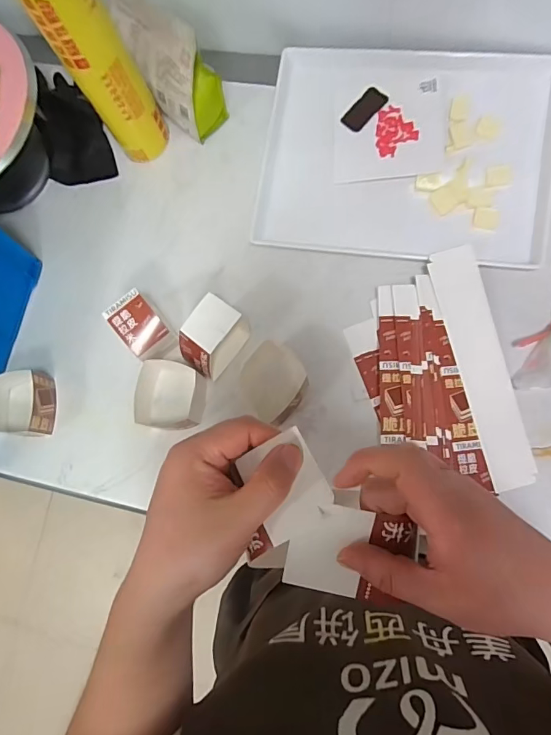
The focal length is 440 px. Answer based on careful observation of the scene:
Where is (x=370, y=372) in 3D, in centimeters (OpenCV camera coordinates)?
(13.9, 1.1, 65.4)

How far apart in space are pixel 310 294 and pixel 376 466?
49.6 cm

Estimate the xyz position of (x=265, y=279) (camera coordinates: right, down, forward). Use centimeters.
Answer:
(-1.6, -13.1, 71.7)

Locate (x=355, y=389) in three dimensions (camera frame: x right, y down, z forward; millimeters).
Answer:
(117, 37, 651)

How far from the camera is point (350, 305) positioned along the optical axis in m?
0.689

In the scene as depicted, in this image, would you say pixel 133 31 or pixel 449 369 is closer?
pixel 449 369

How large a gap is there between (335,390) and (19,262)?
0.533 metres

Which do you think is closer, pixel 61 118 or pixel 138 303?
pixel 138 303

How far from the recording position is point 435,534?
22.7 centimetres

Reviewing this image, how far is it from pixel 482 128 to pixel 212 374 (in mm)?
544

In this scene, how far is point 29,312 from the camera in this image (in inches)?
29.45

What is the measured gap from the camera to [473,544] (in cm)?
22.3

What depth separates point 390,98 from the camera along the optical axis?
2.433 feet

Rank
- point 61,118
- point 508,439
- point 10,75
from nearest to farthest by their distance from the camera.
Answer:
point 508,439 < point 10,75 < point 61,118

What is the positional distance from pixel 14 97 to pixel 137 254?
9.94 inches

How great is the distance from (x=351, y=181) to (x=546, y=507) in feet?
1.827

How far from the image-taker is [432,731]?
231mm

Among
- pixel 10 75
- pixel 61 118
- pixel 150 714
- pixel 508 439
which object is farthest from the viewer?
pixel 61 118

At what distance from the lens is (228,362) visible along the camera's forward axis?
0.683 metres

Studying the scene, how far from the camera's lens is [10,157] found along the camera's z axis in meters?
0.688

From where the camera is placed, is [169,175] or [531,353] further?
[169,175]

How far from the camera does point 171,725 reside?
0.261 meters

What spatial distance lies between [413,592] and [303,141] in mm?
700
